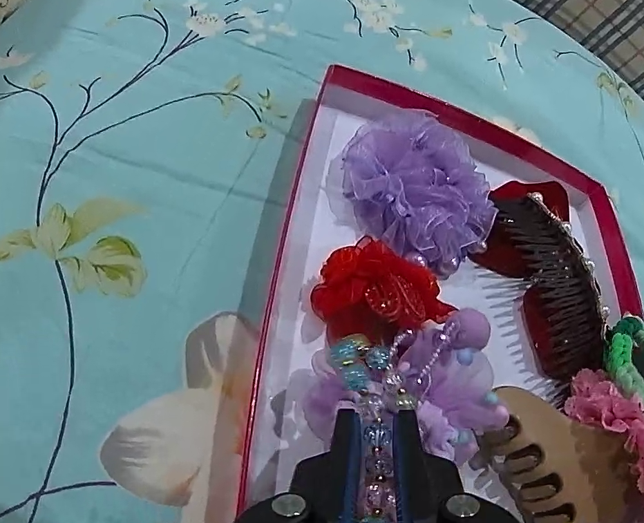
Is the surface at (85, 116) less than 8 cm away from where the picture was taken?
No.
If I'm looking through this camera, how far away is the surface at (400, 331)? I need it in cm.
Around 14.7 cm.
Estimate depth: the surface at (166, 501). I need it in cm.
Around 11.8 cm.
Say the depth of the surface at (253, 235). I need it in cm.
Around 18.5 cm.
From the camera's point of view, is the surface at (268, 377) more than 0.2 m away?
No.
